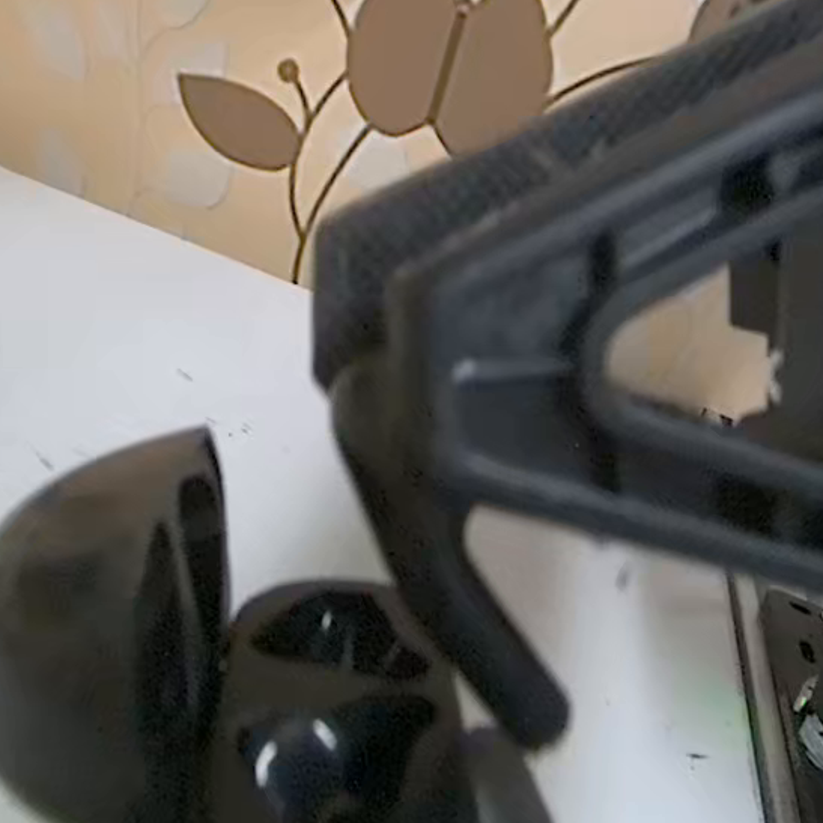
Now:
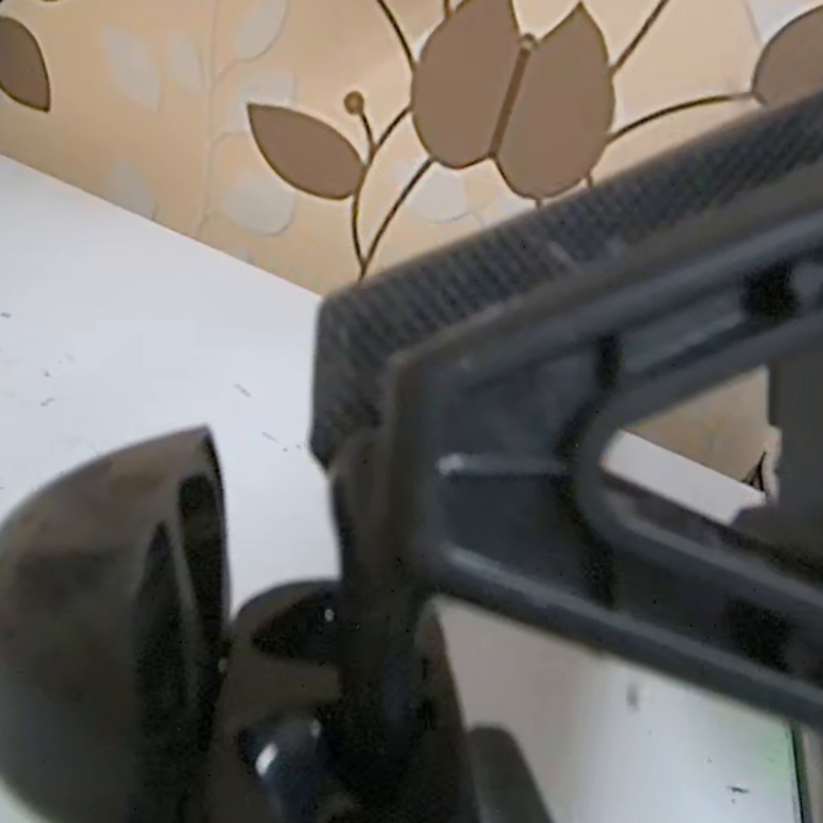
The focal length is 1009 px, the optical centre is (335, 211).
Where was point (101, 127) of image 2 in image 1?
[24, 101]
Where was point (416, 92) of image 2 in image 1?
[351, 58]
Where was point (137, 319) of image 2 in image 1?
[70, 304]
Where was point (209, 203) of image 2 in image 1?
[141, 178]
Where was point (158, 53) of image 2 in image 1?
[82, 23]
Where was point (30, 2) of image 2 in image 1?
out of view
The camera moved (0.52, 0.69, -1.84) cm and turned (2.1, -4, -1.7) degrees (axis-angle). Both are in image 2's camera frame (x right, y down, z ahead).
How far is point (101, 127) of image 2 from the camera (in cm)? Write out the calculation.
In image 1: (24, 101)
Lens distortion: small
With the camera's turn undone = (24, 101) rotated by (-2.1, 4, 1.7) degrees = (103, 132)
Parallax in y = 132 − 127 = 5 px, too small to triangulate
Depth ≈ 87.8 cm
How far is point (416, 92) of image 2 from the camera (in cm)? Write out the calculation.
In image 1: (351, 58)
Lens distortion: small, but non-square pixels can throw off triangulation
Depth ≈ 77.7 cm
